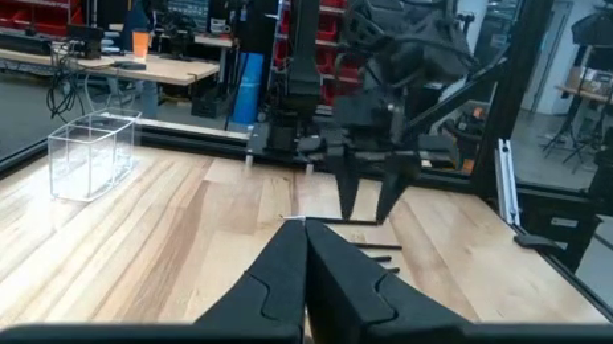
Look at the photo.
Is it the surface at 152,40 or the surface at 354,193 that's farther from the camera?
Looks like the surface at 152,40.
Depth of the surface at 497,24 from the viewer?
Somewhere near 4154 millimetres.
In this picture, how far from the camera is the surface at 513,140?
Around 816 millimetres.
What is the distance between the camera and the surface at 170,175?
Its depth is about 644 millimetres.
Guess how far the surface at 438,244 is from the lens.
586 millimetres.
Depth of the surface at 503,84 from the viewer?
740 millimetres, roughly.
